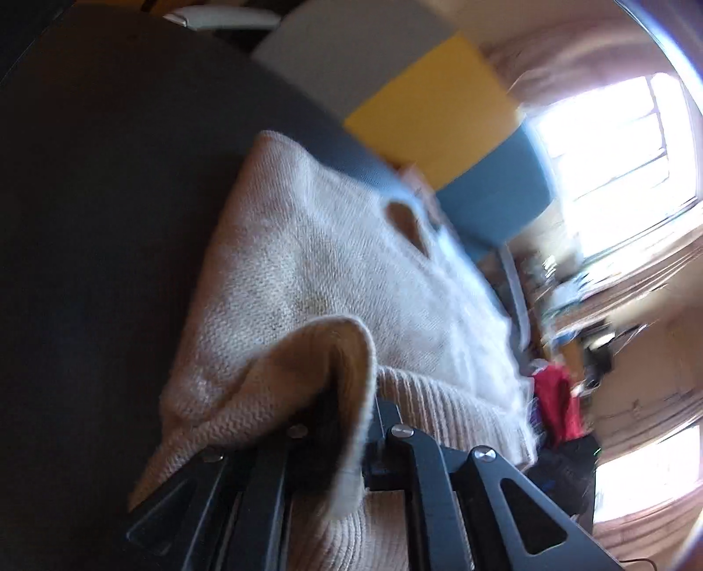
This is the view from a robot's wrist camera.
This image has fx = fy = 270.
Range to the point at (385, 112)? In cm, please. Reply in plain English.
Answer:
Its depth is about 65.7 centimeters.
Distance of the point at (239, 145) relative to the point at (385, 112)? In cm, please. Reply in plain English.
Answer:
It's about 68.7 centimeters.
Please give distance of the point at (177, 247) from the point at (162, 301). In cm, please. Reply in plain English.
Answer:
Just about 3.2 centimeters.
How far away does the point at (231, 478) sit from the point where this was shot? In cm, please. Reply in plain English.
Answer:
6.0 centimeters.
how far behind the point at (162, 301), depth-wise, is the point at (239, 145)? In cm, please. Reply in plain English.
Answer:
6.8 centimeters.
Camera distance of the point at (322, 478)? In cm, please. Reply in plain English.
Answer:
Roughly 7.0 centimeters from the viewpoint.
